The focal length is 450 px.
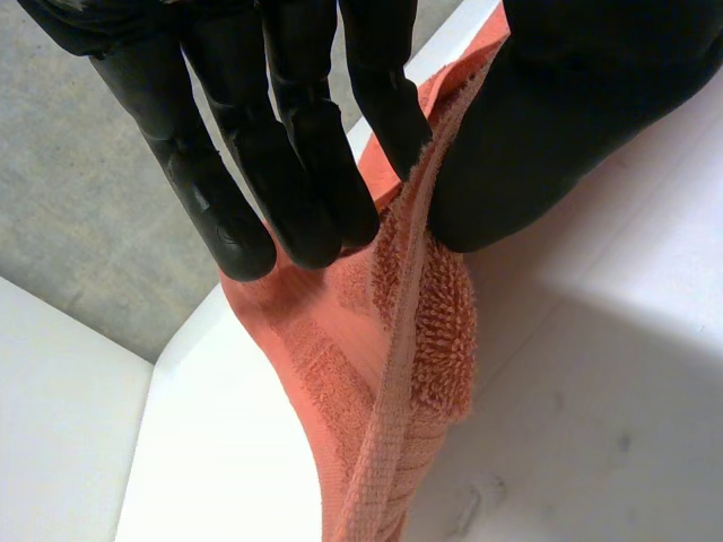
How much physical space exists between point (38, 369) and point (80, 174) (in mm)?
253

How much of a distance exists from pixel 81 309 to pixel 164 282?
0.115 meters

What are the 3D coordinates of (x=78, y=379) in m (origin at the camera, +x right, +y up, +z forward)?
(-0.331, -0.123, 0.512)

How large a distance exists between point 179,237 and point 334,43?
355 millimetres

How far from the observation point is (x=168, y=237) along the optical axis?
62.9 cm

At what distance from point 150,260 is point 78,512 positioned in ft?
1.121

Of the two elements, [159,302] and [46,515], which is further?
[159,302]

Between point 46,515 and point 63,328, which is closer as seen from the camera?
point 46,515

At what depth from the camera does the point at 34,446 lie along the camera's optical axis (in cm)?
40.6

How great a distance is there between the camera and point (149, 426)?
0.479m

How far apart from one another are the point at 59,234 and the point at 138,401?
248 mm

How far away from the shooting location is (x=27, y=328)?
52.3 cm

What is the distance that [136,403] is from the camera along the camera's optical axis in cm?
54.4

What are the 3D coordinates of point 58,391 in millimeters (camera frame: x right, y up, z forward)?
(-330, -127, 477)

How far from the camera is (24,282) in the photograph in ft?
1.928

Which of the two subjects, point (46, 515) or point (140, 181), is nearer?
point (46, 515)

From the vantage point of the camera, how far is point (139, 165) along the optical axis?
0.592 meters

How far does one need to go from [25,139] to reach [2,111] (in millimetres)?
36

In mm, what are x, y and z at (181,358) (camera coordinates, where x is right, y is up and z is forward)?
(-226, -105, 551)

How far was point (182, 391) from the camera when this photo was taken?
0.471 metres

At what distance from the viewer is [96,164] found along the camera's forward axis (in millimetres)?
576
